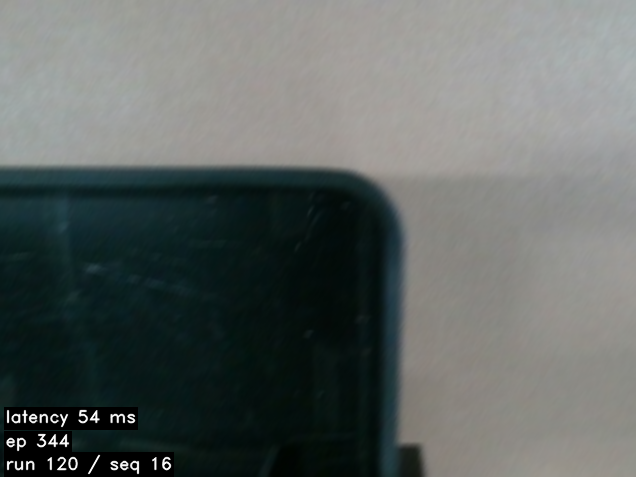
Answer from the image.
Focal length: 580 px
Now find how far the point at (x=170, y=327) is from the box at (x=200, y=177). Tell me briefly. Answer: 51 mm or so.
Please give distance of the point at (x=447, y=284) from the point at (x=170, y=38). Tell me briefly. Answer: Estimated: 132 mm.
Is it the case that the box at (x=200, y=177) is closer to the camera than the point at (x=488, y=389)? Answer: yes
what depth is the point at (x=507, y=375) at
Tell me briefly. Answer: That's 221 mm.
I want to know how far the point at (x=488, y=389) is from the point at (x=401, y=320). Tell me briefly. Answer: I get 50 mm.
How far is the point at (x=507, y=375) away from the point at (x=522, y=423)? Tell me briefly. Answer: Looks like 22 mm.
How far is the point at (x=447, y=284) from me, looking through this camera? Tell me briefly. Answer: Roughly 216 mm.
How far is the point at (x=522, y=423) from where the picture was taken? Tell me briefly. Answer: About 224 mm from the camera.
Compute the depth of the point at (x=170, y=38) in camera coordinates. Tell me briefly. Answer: About 210 mm.
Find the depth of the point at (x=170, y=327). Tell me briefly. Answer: Around 200 mm.
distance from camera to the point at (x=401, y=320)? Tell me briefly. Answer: About 209 mm from the camera.
